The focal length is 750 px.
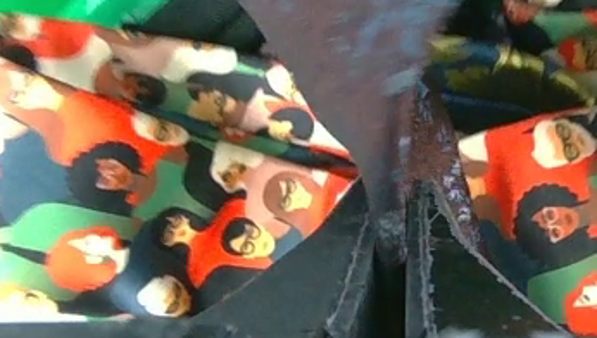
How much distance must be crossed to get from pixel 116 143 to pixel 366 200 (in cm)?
8.9

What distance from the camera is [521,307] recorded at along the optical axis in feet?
0.268

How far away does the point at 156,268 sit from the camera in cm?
20.5

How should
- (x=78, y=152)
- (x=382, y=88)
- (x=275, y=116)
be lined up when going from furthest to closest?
(x=275, y=116), (x=78, y=152), (x=382, y=88)

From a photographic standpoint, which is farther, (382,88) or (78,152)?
(78,152)

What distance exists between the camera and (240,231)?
0.716ft

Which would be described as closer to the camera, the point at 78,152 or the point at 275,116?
the point at 78,152

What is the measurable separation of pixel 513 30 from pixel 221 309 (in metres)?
0.129

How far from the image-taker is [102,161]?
0.632 ft

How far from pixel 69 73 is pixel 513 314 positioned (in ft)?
0.496

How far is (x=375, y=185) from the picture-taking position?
0.399 feet

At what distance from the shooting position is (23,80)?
0.183 meters

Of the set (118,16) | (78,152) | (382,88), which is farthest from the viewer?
(118,16)

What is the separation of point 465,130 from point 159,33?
0.360ft

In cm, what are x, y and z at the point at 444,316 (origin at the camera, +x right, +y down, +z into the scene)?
(1.6, 1.6, 7.9)

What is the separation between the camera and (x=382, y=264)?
0.108 meters

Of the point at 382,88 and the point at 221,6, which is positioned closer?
the point at 382,88

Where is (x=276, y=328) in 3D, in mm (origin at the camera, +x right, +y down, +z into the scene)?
(-2, 16, 78)

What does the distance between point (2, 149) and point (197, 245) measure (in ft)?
0.182

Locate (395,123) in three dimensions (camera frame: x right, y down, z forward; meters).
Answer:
(0.015, -0.007, 0.116)

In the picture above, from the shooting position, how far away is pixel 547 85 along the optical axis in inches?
7.17

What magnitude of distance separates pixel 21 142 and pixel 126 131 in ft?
0.078

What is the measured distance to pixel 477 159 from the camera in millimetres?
176
